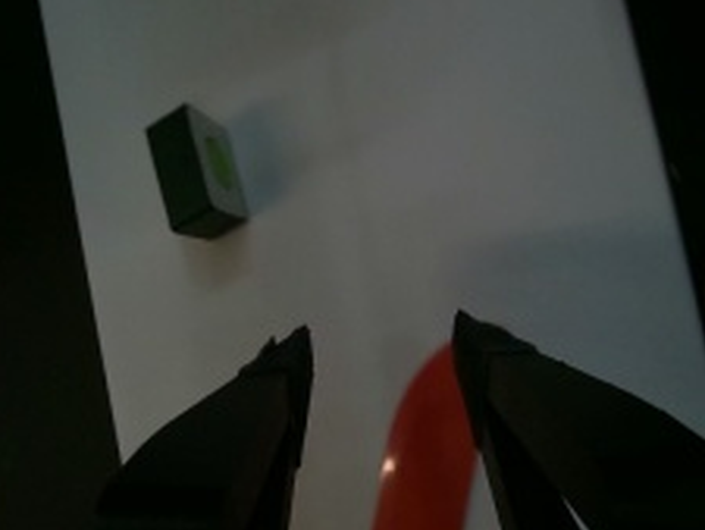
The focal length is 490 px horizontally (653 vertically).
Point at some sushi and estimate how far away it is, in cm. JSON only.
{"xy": [198, 164], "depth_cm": 21.6}
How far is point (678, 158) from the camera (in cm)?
20.2
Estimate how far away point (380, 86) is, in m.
0.228
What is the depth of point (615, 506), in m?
0.071
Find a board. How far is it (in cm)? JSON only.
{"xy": [427, 76], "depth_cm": 22.3}
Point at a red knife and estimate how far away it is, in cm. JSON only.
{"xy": [421, 503], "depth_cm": 22.0}
